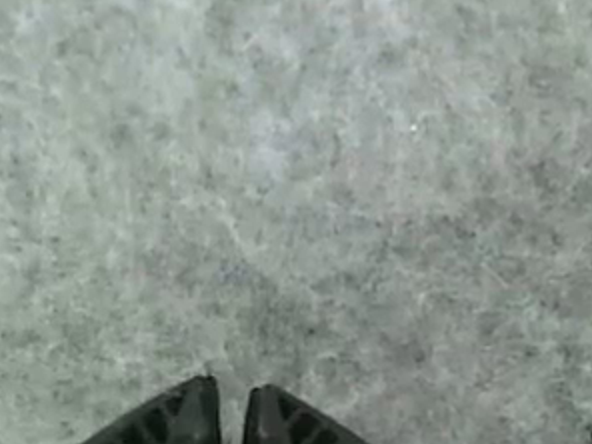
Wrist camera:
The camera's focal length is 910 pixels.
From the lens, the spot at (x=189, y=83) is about 6 inches away.
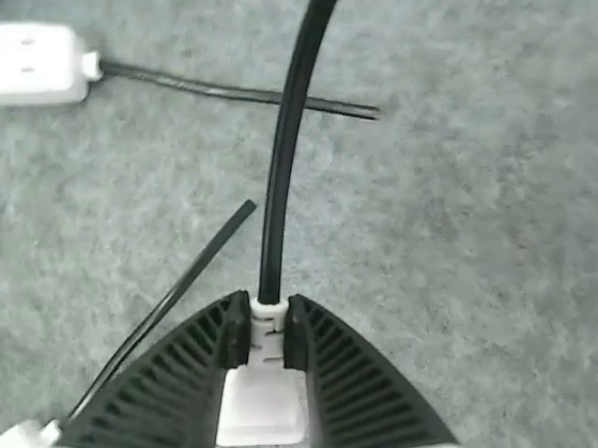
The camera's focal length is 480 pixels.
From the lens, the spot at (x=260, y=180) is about 9 inches away.
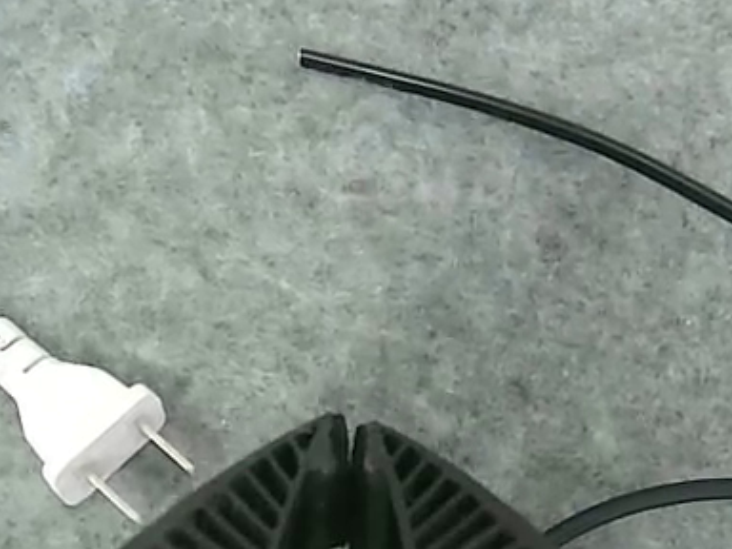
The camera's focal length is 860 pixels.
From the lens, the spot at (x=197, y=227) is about 7 inches away.
